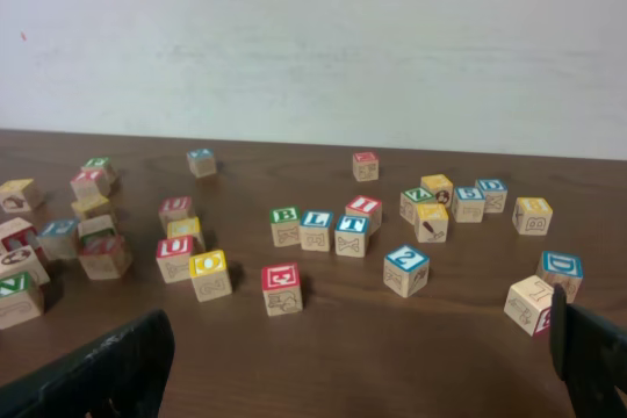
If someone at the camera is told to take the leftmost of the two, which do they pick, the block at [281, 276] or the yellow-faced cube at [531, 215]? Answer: the block
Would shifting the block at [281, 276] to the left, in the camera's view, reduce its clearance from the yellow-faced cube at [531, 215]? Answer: no
